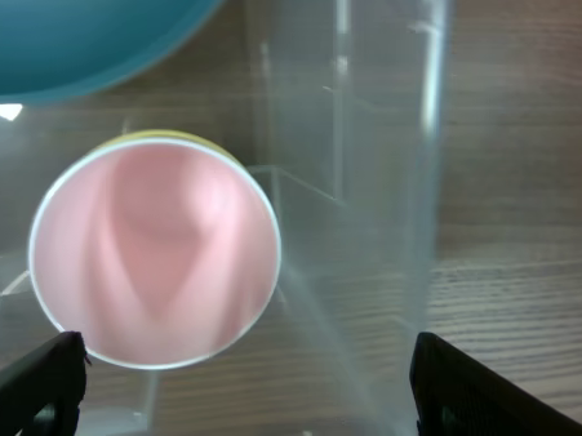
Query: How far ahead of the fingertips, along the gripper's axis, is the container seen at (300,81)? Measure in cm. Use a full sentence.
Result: Along the tool axis, the container seen at (300,81) sits beyond the tool tip by 16.2cm.
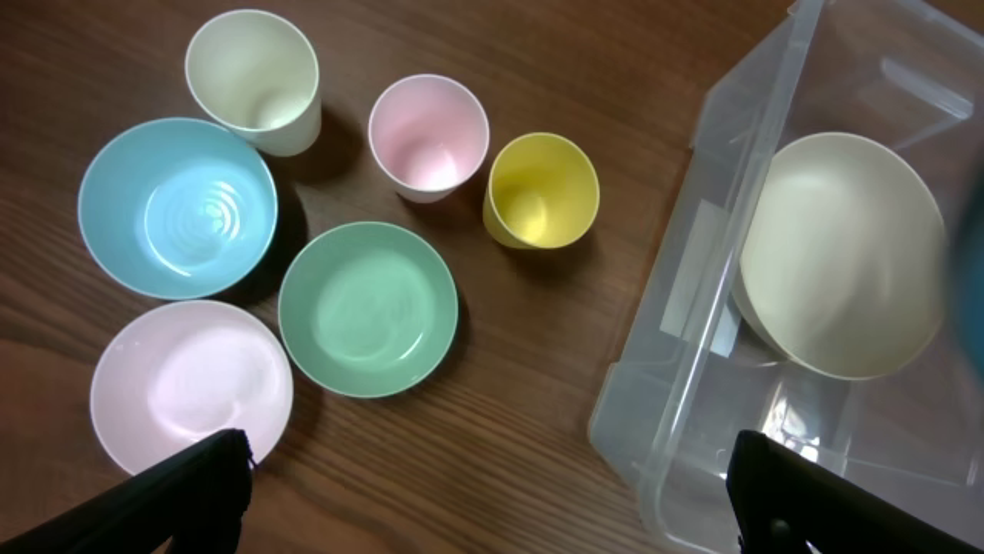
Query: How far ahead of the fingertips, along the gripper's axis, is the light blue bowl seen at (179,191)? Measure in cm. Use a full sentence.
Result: Along the tool axis, the light blue bowl seen at (179,191) sits beyond the tool tip by 28.0cm.
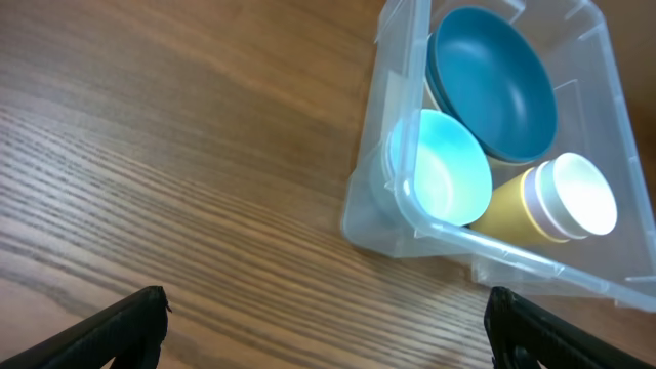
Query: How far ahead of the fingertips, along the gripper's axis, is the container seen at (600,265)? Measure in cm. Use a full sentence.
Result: Along the tool axis, the container seen at (600,265) sits beyond the tool tip by 19.0cm.
